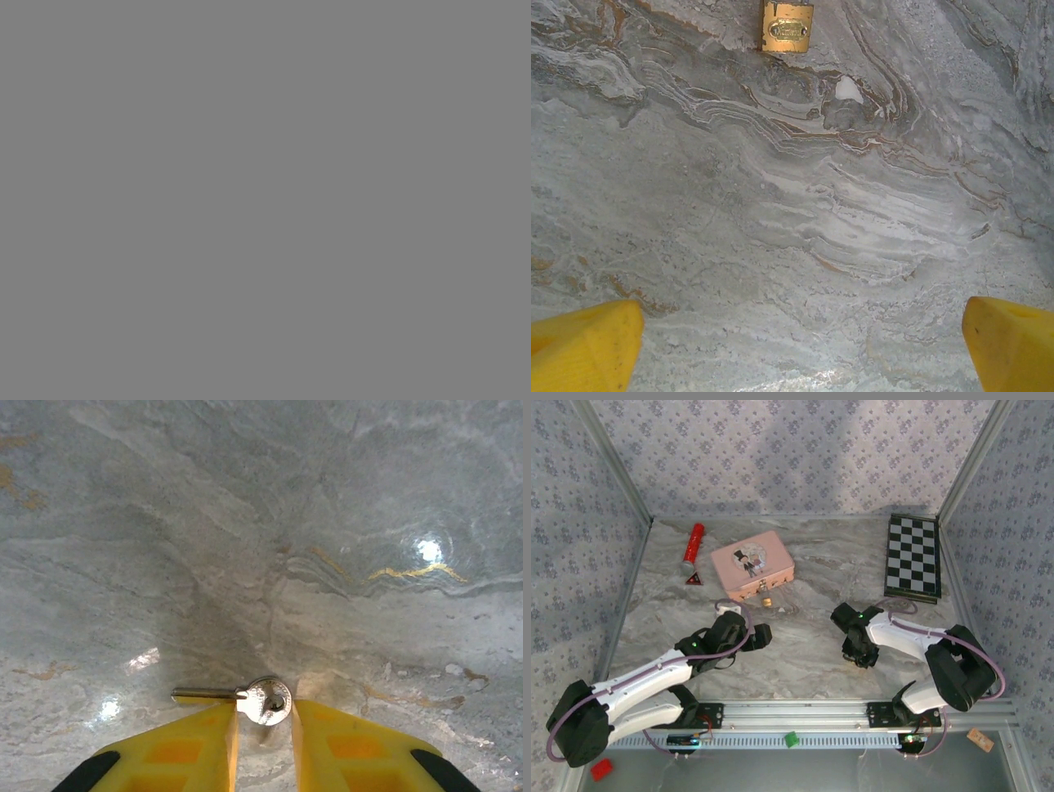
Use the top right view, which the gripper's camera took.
What is the distance between the camera and the point at 1016,222 (inches)?
Answer: About 10.5in
How far away does the point at 600,78 sit from the point where this was shot (inches)?
Answer: About 5.7in
Could you estimate how far the padlock at 787,27 is from the camera (inches)?
Answer: About 6.8in
Looking at this photo, what's the depth of the point at 1018,222 (inches)?
Answer: About 10.5in
